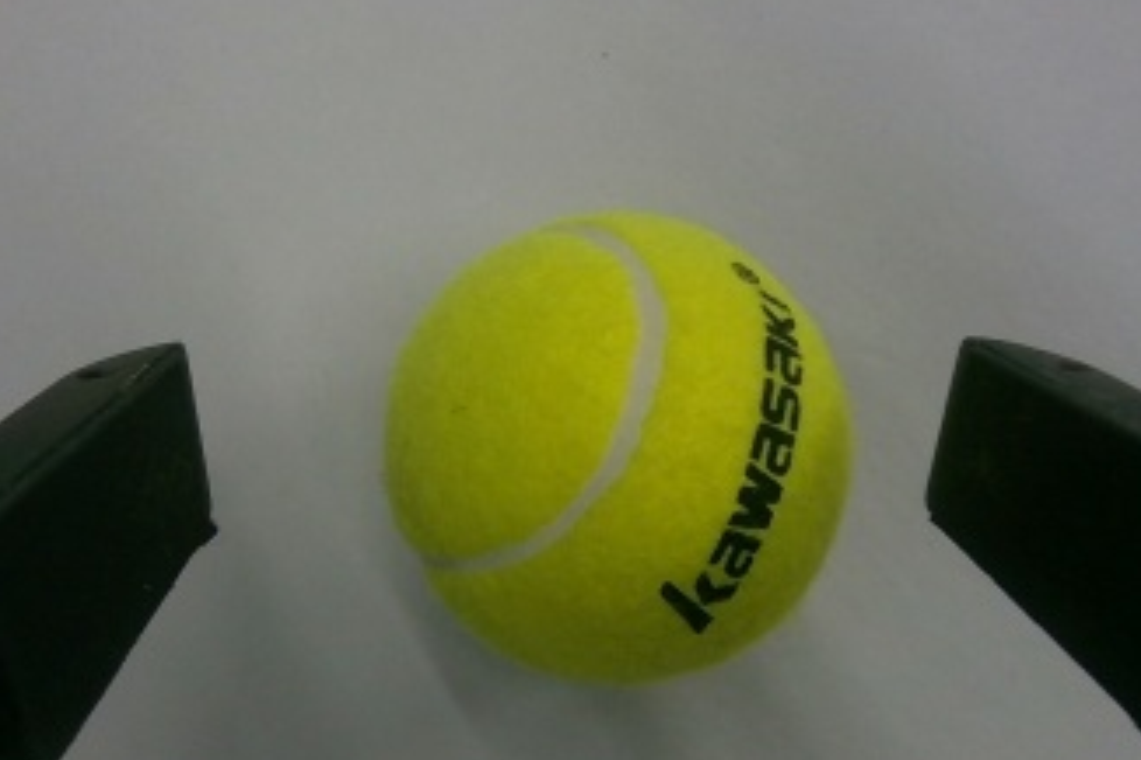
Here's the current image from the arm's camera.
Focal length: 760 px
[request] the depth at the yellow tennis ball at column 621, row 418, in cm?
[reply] 8.3 centimeters
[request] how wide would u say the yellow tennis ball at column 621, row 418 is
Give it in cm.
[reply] 5.8 centimeters
